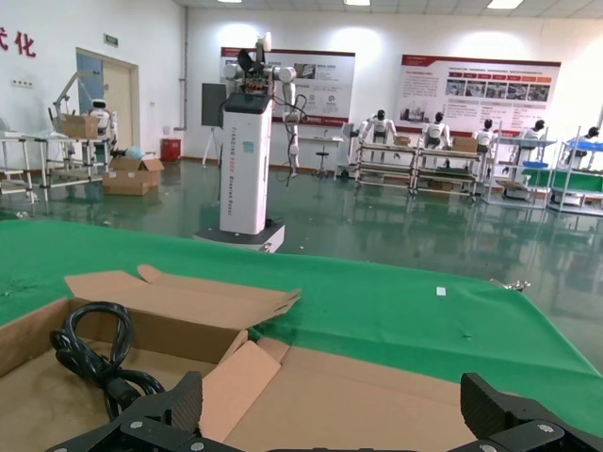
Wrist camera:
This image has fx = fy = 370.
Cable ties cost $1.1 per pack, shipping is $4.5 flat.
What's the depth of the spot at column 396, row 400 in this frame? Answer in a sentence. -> Along the camera's viewing axis, the spot at column 396, row 400 is 0.40 m out.
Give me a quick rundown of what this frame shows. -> An open cardboard box with a black cable sits on a green-covered table in front of the gripper, with a tall white robot and several smaller robots across a lab with a shiny green floor.
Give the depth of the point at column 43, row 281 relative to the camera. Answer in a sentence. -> The z-distance from the camera to the point at column 43, row 281 is 0.63 m.
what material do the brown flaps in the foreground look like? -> Corrugated cardboard
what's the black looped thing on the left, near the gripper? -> It's a coiled black cable.
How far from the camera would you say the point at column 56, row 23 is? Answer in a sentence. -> The point at column 56, row 23 has a depth from the camera of 4.78 m.
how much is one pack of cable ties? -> $1.1 per pack
